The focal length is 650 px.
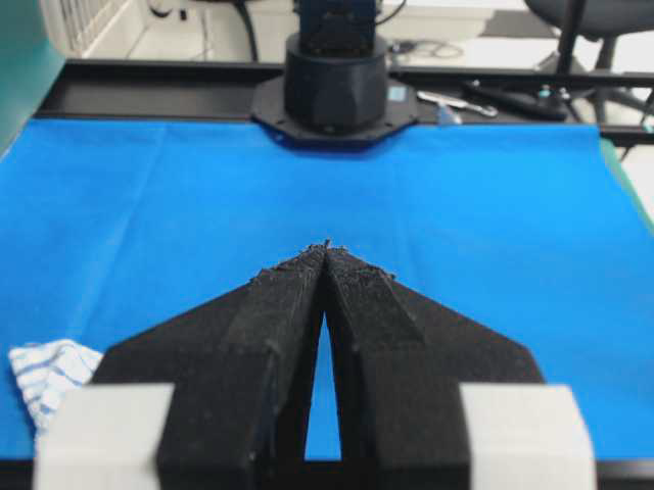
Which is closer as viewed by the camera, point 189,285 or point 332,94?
point 189,285

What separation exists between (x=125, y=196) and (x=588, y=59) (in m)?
2.397

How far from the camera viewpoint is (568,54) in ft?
3.058

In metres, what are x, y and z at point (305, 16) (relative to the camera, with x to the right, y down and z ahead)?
(-0.013, -0.260, 0.754)

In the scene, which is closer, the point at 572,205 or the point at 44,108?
the point at 572,205

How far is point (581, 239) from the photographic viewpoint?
0.612 meters

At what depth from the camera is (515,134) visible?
785mm

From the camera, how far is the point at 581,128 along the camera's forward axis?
31.05 inches

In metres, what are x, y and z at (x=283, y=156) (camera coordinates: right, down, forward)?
(-0.037, -0.095, 0.740)

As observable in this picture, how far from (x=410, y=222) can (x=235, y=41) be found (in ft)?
3.880

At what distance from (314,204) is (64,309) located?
546 mm

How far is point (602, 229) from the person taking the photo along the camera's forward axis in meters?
0.628

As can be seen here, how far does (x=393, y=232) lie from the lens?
0.618m

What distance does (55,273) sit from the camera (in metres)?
0.562

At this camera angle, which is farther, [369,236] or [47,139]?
[47,139]

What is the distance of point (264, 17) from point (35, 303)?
1.251 m

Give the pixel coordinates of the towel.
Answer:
[46, 373]

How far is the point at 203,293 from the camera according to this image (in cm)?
54.0
